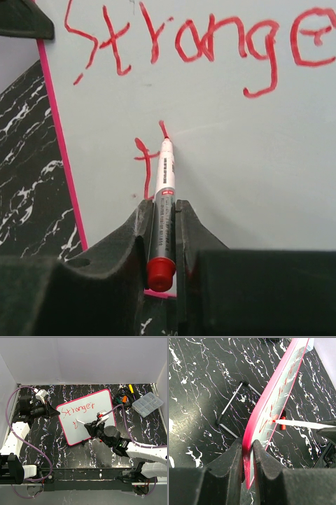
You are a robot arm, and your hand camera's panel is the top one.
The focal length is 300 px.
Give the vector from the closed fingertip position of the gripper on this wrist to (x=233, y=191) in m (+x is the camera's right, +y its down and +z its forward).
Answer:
(0.049, -0.002, 0.070)

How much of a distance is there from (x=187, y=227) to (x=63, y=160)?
0.192 m

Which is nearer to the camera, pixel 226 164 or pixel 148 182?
pixel 226 164

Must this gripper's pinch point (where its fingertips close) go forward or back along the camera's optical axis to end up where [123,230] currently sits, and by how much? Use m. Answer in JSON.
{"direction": "back", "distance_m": 0.047}

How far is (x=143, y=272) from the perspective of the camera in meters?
0.100

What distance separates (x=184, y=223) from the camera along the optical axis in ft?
0.352

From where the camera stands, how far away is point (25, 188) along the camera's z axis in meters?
0.442

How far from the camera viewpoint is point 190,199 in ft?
0.769

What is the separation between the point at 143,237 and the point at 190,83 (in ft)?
0.436

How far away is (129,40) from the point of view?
0.685 ft

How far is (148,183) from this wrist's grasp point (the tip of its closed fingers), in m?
0.095

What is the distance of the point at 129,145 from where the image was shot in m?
0.237

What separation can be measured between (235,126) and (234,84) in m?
0.027

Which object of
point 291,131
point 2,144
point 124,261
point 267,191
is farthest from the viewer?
point 2,144

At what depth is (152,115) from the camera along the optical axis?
0.726 ft

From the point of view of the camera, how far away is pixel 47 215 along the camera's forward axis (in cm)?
40.4

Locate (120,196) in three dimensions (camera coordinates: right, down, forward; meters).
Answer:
(-0.040, 0.025, 0.259)

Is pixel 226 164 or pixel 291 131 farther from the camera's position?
pixel 226 164

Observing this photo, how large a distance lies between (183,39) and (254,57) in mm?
47

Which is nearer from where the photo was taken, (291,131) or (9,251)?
(291,131)

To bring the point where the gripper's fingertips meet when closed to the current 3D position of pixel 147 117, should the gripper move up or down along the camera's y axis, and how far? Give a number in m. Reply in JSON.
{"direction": "up", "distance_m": 0.056}

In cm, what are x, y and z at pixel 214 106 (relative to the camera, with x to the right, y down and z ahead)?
(3.1, -4.1, 20.3)

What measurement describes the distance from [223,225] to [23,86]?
0.511 m

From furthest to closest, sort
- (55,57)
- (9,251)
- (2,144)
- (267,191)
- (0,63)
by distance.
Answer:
(0,63) > (2,144) > (9,251) > (55,57) > (267,191)

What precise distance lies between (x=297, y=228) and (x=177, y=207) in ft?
0.399

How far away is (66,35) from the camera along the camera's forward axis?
225 millimetres

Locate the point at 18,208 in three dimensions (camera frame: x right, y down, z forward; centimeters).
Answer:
(-20.6, 5.6, 42.5)
